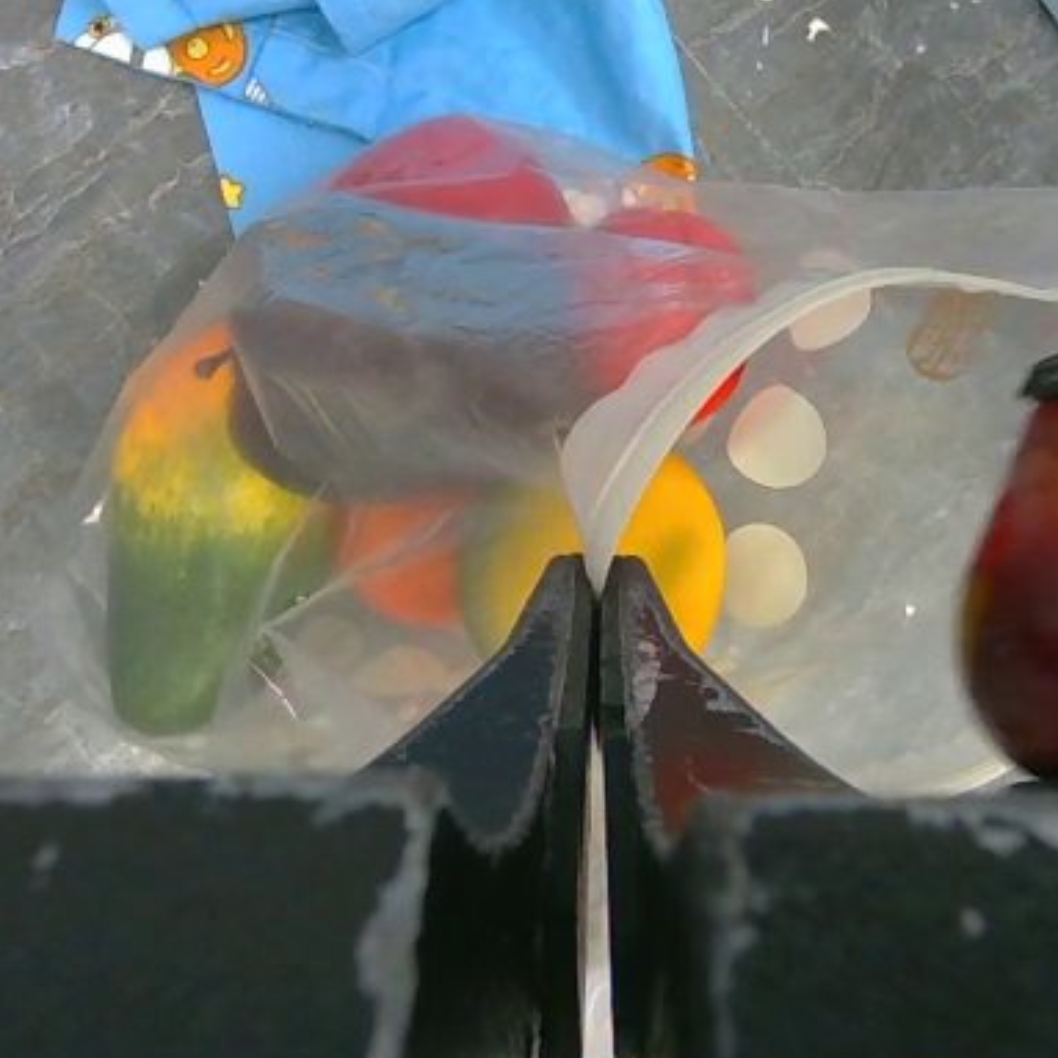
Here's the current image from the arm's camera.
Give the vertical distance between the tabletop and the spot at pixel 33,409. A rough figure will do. 0 centimeters
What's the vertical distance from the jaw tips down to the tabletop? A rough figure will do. 23 centimeters
